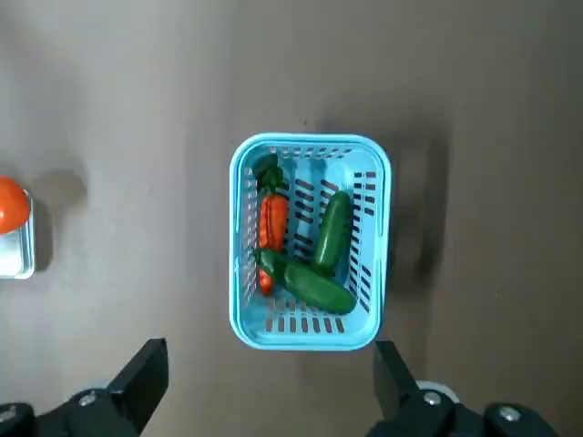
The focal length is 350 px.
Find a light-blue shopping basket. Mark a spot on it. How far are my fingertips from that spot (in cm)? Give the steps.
Where the fingertips would meet: pixel (273, 343), depth ≈ 15.6 cm
Light-blue shopping basket: pixel (240, 246), depth ≈ 44.9 cm
Ahead = object depth - fingertip depth = 44.9 - 15.6 = 29.3 cm
Right of the fingertips ≈ -5.7 cm
Down from the fingertips ≈ -2.1 cm
Total distance = √(ahead² + right² + down²) = √(29.3² + (-5.7)² + (-2.1)²) = 29.9 cm
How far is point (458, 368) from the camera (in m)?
0.627
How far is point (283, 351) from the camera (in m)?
0.618
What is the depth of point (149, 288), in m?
0.600
